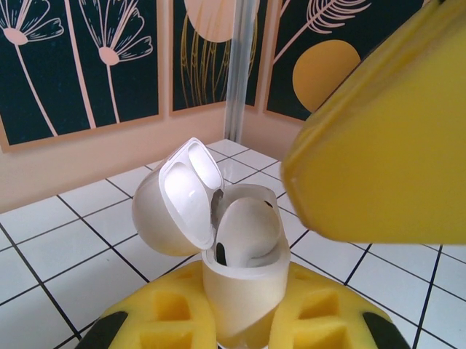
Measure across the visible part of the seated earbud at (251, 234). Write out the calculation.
Real size ≈ 1.5 cm
Opposite edges: (218, 226), (277, 241)
Size in pixels = √((277 - 218)² + (241 - 226)²) = 61 px
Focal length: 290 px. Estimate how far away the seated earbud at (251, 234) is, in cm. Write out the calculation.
Depth = focal length × real size / size in pixels = 290 × 1.5 / 61 = 7.1 cm
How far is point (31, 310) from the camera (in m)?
0.343
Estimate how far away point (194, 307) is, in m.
0.064
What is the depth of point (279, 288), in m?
0.065
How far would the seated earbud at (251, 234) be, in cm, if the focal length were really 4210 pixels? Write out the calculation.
Depth = focal length × real size / size in pixels = 4210 × 1.5 / 61 = 103.5 cm
